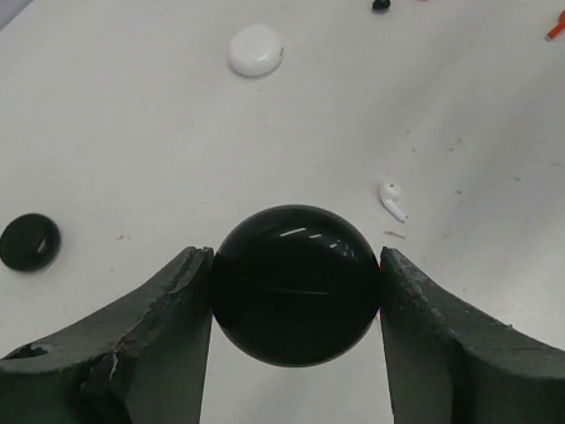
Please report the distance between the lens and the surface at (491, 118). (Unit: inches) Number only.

14.7

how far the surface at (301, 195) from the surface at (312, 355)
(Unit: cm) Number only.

25.1

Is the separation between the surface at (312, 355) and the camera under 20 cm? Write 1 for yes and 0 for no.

1

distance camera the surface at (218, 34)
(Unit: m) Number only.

0.460

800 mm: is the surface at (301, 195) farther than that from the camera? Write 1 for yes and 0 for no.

0

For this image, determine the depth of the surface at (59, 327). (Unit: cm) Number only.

38.4

